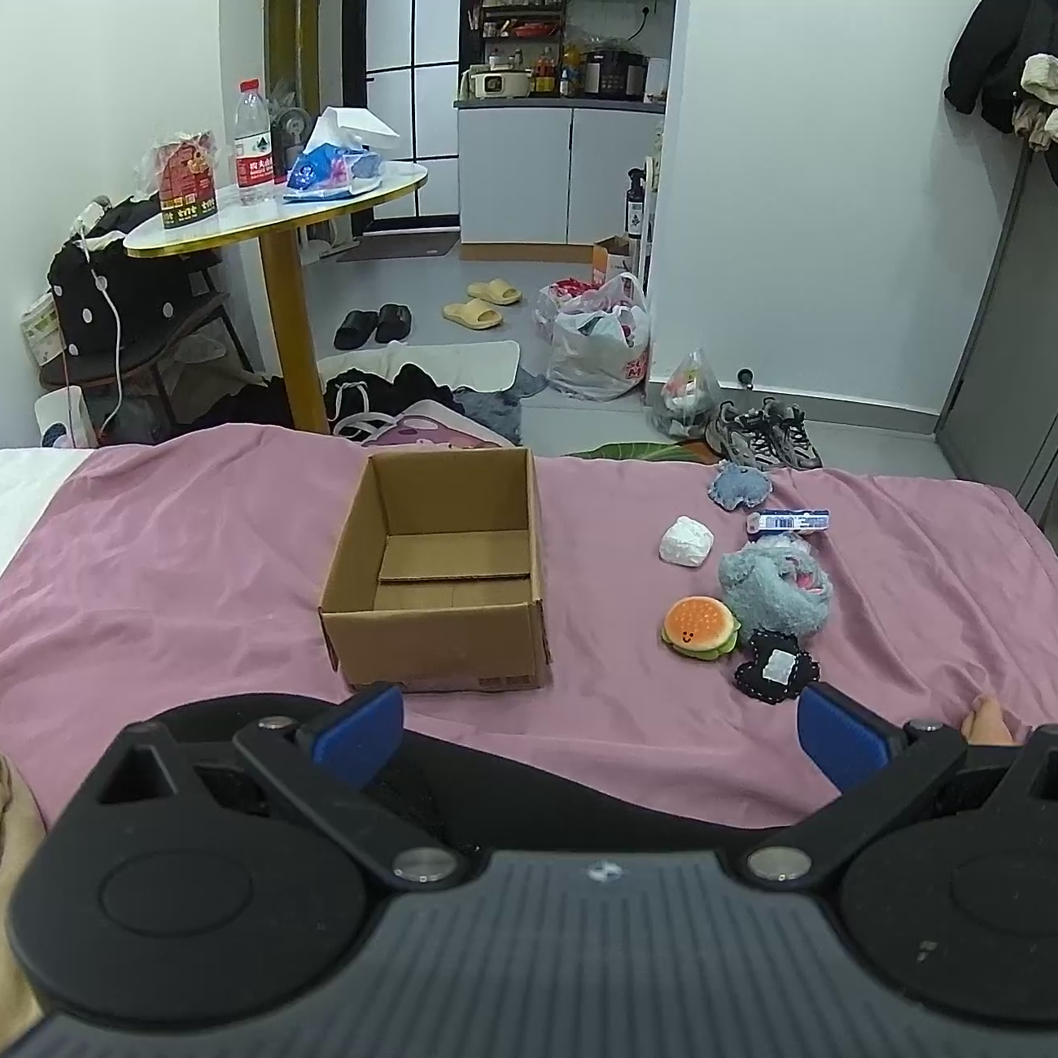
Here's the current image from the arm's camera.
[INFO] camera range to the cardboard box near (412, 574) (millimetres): 526
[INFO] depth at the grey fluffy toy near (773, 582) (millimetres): 462
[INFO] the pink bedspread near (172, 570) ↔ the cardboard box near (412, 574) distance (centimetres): 27.0
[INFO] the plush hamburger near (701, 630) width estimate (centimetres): 6.1
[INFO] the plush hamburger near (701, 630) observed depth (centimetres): 47.1
